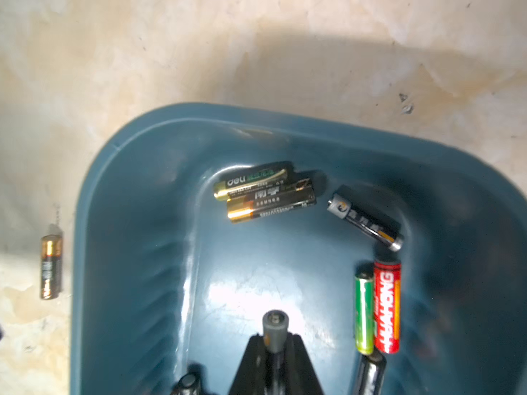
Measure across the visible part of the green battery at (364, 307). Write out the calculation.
Real size ≈ 4.6 cm
Endpoints: (364, 354), (365, 270)
Apparent size = sqrt((365 - 364)^2 + (354 - 270)^2) = 84 px
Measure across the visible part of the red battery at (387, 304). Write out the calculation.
Real size ≈ 5.0 cm
Endpoints: (387, 261), (387, 353)
Apparent size = 353 - 261 = 92 px
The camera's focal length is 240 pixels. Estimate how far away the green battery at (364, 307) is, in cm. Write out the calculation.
Distance = focal length * real size / apparent size = 240 * 4.6 / 84 = 13.1 cm
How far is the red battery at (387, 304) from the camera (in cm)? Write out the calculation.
Distance = focal length * real size / apparent size = 240 * 5.0 / 92 = 13.0 cm
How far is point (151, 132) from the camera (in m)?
0.079
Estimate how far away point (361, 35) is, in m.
0.124
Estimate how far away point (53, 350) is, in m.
0.188
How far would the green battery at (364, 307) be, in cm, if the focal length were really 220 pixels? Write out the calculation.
Distance = focal length * real size / apparent size = 220 * 4.6 / 84 = 12.0 cm
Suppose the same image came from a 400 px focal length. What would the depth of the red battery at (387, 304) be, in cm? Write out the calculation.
Distance = focal length * real size / apparent size = 400 * 5.0 / 92 = 21.7 cm
